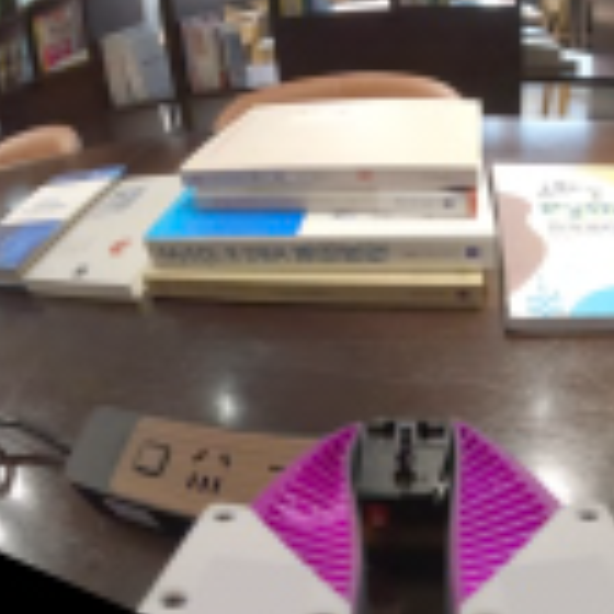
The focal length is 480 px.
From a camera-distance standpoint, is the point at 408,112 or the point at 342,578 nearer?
the point at 342,578

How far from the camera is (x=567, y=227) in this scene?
0.36 meters

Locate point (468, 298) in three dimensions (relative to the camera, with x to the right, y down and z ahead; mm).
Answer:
(112, -5, 322)

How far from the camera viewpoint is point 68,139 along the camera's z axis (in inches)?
36.36

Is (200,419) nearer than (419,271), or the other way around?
(200,419)

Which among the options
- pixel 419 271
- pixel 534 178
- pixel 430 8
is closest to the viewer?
pixel 419 271

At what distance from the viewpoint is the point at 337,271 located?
34.8cm

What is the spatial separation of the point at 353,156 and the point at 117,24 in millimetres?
1921

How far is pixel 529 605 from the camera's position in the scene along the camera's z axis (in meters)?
0.07

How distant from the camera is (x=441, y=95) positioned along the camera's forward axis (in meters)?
0.68

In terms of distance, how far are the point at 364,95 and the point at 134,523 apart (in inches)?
28.25

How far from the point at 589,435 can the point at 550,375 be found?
50mm

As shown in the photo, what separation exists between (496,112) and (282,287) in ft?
4.18

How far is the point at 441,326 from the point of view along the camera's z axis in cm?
31.8

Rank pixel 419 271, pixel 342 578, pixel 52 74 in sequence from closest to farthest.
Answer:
pixel 342 578
pixel 419 271
pixel 52 74

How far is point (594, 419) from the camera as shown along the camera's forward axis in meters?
0.23

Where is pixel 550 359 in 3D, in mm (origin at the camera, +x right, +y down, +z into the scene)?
(151, 36, 273)

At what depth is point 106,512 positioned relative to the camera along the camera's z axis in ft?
0.80

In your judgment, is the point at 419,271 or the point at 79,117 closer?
the point at 419,271

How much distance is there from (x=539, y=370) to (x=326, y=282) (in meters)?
0.16

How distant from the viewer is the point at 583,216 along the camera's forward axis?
0.36m

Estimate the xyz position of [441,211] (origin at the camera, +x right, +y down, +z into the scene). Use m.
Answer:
(0.094, -0.067, 0.323)

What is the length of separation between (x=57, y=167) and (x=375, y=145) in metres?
0.72
